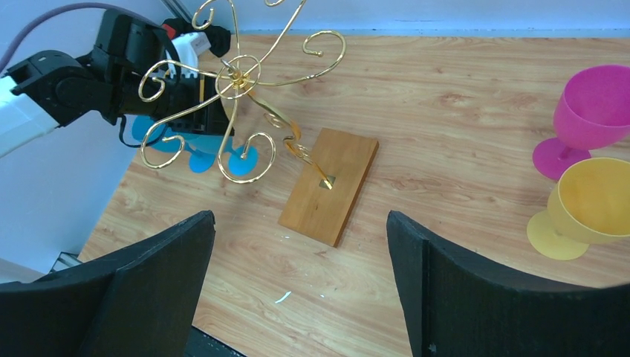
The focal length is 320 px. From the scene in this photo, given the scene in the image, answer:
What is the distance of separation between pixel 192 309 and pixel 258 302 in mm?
479

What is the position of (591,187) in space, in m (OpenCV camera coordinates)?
(0.322, 0.013, 0.363)

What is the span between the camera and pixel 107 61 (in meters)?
0.369

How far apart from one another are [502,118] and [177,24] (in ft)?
2.774

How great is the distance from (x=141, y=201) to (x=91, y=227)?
0.203 metres

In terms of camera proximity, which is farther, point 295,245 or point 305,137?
point 305,137

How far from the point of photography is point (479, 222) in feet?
1.630

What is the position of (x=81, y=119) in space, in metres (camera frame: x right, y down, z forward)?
(-0.558, -0.138, 0.765)

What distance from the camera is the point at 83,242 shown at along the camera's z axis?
0.832m

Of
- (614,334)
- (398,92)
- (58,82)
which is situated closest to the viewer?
(614,334)

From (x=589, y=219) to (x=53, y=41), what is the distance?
3.323 feet

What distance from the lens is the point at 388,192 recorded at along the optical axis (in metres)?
0.567

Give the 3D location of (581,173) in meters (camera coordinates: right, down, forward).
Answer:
(0.298, -0.003, 0.350)

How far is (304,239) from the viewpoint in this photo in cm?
58.6

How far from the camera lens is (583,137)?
37.4 centimetres

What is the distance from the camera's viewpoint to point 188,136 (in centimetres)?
54.7

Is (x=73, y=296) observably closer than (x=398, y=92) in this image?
Yes

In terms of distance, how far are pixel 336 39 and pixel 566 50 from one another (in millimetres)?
453

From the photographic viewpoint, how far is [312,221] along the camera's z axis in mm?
573

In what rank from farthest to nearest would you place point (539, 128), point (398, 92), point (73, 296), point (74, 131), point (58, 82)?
point (74, 131)
point (398, 92)
point (539, 128)
point (58, 82)
point (73, 296)

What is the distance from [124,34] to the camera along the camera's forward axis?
37.9 cm

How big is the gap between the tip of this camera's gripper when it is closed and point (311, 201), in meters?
0.441

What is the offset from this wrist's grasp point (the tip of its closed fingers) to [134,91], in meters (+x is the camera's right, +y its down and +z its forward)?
(-0.221, -0.128, 0.257)

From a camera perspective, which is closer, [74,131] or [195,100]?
[195,100]

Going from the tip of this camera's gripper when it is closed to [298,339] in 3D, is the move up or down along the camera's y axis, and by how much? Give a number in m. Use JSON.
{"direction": "down", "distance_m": 0.246}

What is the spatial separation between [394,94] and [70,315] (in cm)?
65.1

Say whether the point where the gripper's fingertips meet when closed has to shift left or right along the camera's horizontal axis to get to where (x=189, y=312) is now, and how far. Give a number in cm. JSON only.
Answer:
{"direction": "left", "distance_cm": 4.0}
